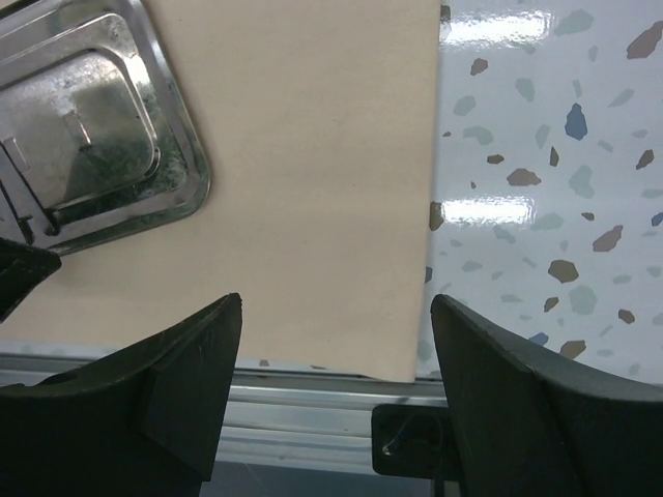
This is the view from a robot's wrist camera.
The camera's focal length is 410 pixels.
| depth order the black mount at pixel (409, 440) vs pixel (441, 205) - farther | The black mount at pixel (409, 440) |
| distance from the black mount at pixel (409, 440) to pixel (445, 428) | 0.033 metres |
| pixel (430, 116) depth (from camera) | 0.260 metres |
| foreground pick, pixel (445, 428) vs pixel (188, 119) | Pixel (188, 119) |
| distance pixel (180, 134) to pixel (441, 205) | 0.188 metres |
